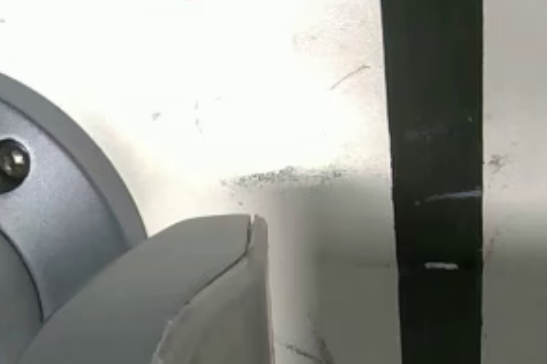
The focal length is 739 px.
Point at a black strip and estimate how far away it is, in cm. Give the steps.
Pixel: (436, 178)
Edges: (391, 179), (481, 179)
Size in the image = 481 - 391 = 90 px
Actual size ≈ 2.0 cm
Distance = focal length × actual size / size in the image = 739 × 2.0 / 90 = 16.4 cm
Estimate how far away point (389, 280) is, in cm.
18.2
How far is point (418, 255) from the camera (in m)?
0.177
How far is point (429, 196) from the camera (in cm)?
16.8
